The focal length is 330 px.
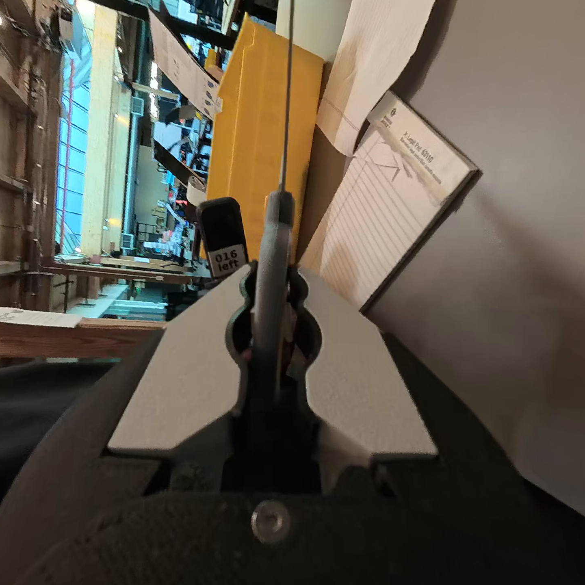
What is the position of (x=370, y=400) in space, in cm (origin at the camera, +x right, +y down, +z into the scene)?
(1.7, 2.4, 7.4)

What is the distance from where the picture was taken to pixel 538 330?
0.524 ft

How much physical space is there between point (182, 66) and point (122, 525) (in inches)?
54.20

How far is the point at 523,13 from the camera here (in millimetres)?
182

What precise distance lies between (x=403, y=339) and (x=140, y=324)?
5.719ft

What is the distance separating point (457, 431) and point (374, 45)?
354 millimetres

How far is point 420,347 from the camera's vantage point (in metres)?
0.23

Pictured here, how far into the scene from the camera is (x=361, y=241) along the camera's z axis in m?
0.29

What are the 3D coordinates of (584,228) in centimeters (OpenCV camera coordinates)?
(12.4, -2.7, 14.7)

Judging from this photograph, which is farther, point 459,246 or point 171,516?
point 459,246

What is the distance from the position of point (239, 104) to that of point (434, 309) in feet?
1.02

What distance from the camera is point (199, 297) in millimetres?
4135

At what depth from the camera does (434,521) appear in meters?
0.05

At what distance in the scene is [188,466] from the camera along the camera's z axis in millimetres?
59

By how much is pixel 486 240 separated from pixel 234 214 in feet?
0.76

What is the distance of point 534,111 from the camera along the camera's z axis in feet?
0.56

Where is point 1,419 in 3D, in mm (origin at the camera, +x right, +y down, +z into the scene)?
(-220, 96, 234)

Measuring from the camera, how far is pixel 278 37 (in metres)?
0.38

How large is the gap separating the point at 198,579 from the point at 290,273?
0.326 feet
